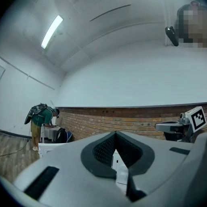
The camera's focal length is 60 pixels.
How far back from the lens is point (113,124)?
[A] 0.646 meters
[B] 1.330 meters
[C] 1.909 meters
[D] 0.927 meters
[D] 0.927 meters
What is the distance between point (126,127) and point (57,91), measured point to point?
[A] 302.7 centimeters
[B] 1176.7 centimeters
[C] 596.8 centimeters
[A] 302.7 centimeters
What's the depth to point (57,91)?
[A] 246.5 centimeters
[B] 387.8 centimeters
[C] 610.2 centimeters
[A] 246.5 centimeters
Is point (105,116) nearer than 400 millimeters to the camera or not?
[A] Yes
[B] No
[B] No
